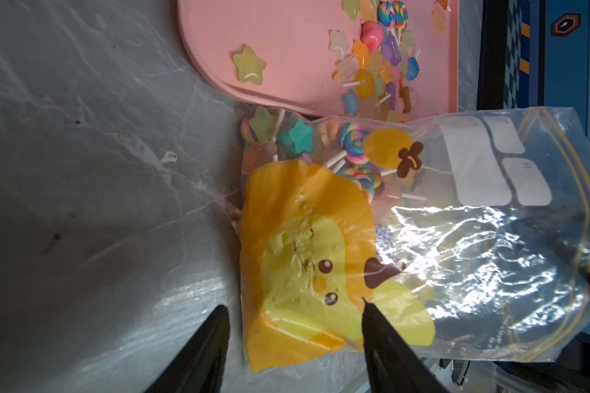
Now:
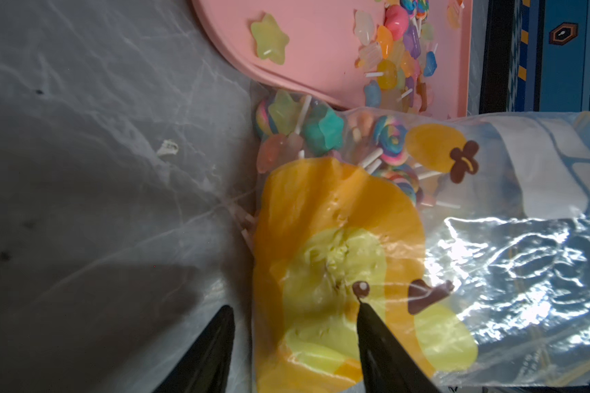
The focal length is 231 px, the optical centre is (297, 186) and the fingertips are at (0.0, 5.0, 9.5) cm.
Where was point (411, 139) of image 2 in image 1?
[368, 142]
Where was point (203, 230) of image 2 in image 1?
[199, 220]
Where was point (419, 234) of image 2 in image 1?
[369, 220]
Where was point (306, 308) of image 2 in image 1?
[280, 281]
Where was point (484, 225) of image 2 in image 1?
[425, 212]
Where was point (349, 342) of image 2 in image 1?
[317, 310]
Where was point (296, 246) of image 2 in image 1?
[270, 231]
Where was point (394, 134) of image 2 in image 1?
[357, 138]
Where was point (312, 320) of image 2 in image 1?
[285, 290]
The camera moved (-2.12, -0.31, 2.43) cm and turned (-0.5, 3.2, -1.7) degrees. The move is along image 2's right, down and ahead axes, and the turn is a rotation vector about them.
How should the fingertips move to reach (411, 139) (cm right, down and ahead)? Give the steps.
Match in image 1: (368, 142)
Lens distortion: small
Corrected for the turn = (368, 142) rotated by (0.5, -3.2, 1.7) degrees = (355, 143)
Disparity in x = 355 - 411 = -56 px
Pixels from centre = 355 - 297 = 58 px
Depth = (focal length · move right - pixels from centre · move ahead) / disparity = (231 · (-2.12) - 58 · 2.43) / (-56) = (-489.72 - 140.94) / (-56) = -630.66 / (-56) = 11.3 cm
Right of the camera = (x - centre x) · depth / focal length = (411 - 297) · 11.3 / 231 = 5.6 cm
Down from the camera = (y - centre y) · depth / focal length = (139 - 186) · 11.3 / 231 = -2.3 cm
From the fingertips = (right, down, depth) - fingertips = (5.6, -2.3, 11.3) - (0.0, 5.0, 9.5) = (5.6, -7.3, 1.8) cm
Between the fingers? no
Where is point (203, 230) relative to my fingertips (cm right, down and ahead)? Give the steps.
Match in image 1: (199, 220)
Lens distortion: small
Corrected for the turn = (199, 220) rotated by (0.5, -3.2, 1.7) degrees = (183, 216)
Disparity in x = 183 - 203 = -20 px
Pixels from centre = 183 - 297 = -114 px
Depth = (focal length · move right - pixels from centre · move ahead) / disparity = (231 · (-2.12) - (-114) · 2.43) / (-20) = (-489.72 - (-277.02)) / (-20) = -212.7 / (-20) = 10.6 cm
Right of the camera = (x - centre x) · depth / focal length = (203 - 297) · 10.6 / 231 = -4.3 cm
Down from the camera = (y - centre y) · depth / focal length = (230 - 186) · 10.6 / 231 = 2.0 cm
From the fingertips = (right, down, depth) - fingertips = (-4.3, 2.0, 10.6) - (0.0, 5.0, 9.5) = (-4.3, -3.0, 1.1) cm
Between the fingers? no
